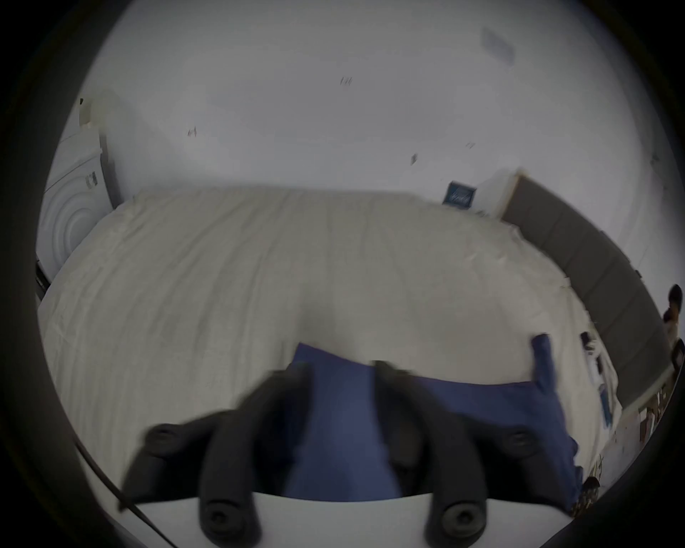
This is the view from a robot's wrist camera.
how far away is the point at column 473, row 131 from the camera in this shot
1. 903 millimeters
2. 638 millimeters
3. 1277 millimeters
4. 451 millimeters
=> 2. 638 millimeters
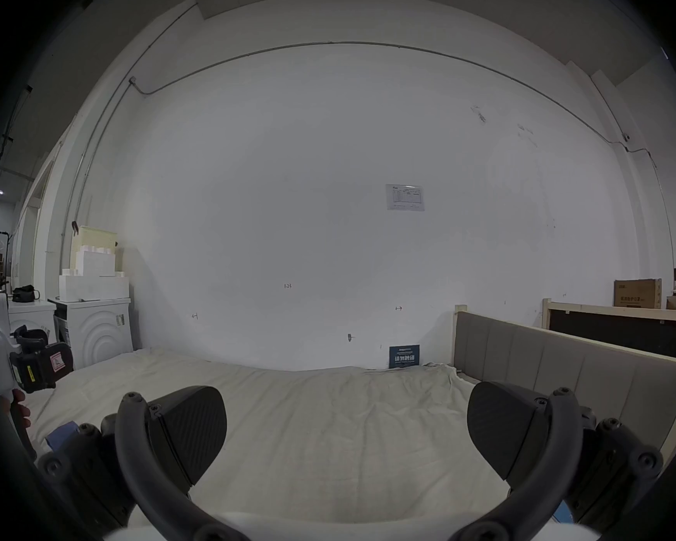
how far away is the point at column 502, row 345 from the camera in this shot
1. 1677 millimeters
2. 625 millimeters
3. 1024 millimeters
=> 2. 625 millimeters
